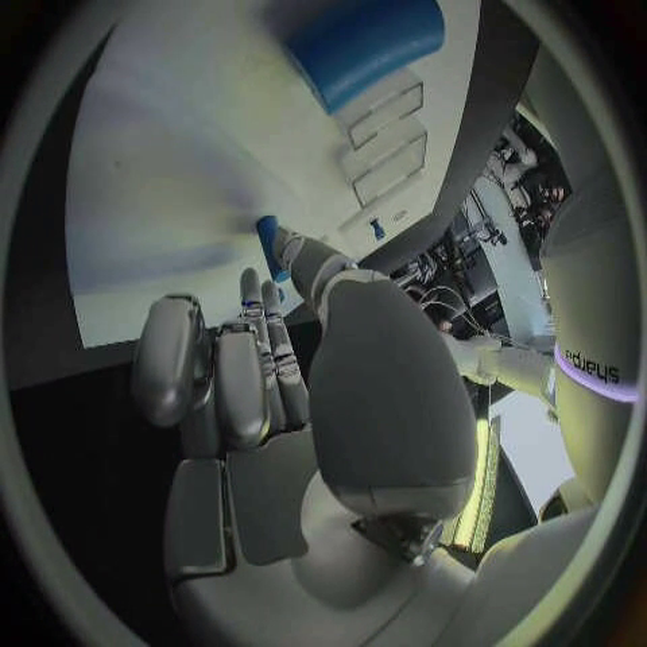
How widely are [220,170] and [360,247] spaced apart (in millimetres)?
233

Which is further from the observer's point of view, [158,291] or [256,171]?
[158,291]

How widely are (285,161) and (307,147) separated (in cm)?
1.6

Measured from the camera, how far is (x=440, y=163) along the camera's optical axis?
15.6cm

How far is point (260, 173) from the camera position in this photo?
9.3 centimetres

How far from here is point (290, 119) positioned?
0.073 metres

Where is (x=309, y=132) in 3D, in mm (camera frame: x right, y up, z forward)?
(-6, 89, 85)

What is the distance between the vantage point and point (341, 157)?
0.364 feet

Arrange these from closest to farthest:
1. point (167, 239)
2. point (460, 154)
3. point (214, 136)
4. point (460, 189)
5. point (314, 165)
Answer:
1. point (214, 136)
2. point (167, 239)
3. point (314, 165)
4. point (460, 154)
5. point (460, 189)

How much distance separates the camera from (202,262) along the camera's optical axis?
125mm

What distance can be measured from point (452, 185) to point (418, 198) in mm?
90

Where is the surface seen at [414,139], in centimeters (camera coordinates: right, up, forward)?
(6.8, 10.5, 9.4)

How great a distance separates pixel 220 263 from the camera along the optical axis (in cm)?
14.1

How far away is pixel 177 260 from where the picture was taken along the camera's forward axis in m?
0.105

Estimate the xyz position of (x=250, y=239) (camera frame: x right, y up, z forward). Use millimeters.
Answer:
(-58, 55, 139)

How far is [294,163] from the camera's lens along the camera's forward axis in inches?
3.95

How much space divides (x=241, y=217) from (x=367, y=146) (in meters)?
0.094

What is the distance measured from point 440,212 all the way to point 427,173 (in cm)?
20.8

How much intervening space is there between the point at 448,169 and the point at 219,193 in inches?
10.54

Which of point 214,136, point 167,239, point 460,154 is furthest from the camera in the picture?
point 460,154

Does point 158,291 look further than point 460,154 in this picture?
No

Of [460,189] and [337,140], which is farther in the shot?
[460,189]

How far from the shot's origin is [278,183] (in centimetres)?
10.8
